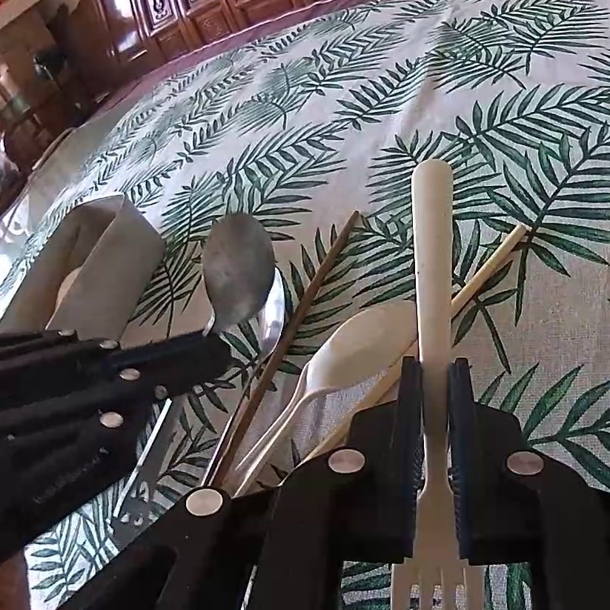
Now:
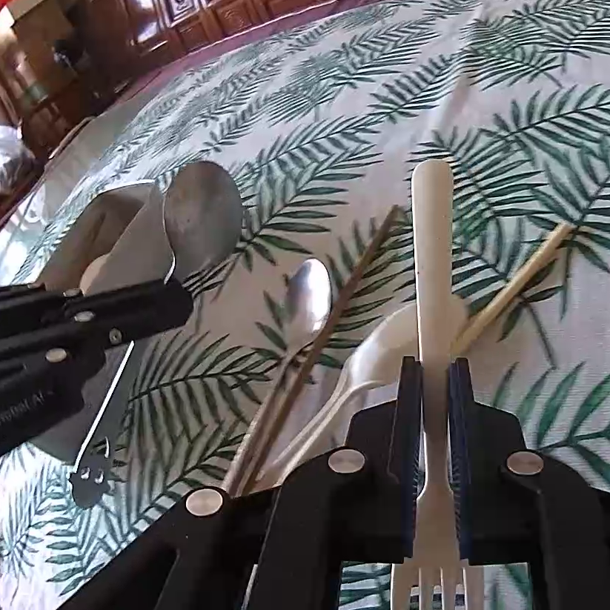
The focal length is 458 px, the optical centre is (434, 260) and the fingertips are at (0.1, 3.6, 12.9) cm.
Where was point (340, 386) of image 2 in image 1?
[297, 392]
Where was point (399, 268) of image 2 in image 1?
[357, 274]
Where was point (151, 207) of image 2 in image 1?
[122, 221]
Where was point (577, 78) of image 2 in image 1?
[541, 79]
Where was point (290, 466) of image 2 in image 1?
[251, 470]
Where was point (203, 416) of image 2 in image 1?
[172, 424]
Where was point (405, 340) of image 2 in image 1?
[361, 346]
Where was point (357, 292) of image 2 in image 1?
[317, 299]
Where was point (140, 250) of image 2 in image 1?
[112, 262]
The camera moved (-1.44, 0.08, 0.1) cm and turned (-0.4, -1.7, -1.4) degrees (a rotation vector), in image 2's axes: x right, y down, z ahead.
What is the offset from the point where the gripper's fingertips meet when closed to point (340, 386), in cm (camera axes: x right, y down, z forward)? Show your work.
Same point in image 1: (297, 392)
Lens distortion: too large to triangulate
Estimated depth ≈ 18.8 cm
Right of the camera ≈ -4.0 cm
Down from the camera ≈ 5.4 cm
From the fingertips = (right, down, depth) - fingertips = (-4.0, 5.4, 18.8) - (0.1, 3.6, 12.9) = (-4.1, 1.8, 5.9) cm
Between the fingers? no
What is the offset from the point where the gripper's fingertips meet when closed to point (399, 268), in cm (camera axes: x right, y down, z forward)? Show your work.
Same point in image 1: (357, 274)
Lens distortion: small
With the camera's turn undone = (357, 274) rotated by (0.4, 1.7, 1.4) degrees = (371, 269)
Parallax in x = 371 - 399 = -28 px
Pixels from centre = 371 - 434 = -63 px
Depth = (focal length · move right - pixels from centre · move ahead) / parallax = (458 · (-1.44) - (-63) · 0.1) / (-28) = (-659.52 - (-6.3)) / (-28) = -653.22 / (-28) = 23.3 cm
Right of the camera = (x - centre x) · depth / focal length = (399 - 434) · 23.3 / 458 = -1.8 cm
Down from the camera = (y - centre y) · depth / focal length = (268 - 260) · 23.3 / 458 = 0.4 cm
From the fingertips = (right, down, depth) - fingertips = (-1.8, 0.4, 23.3) - (0.1, 3.6, 12.9) = (-1.9, -3.2, 10.4) cm
Between the fingers? no
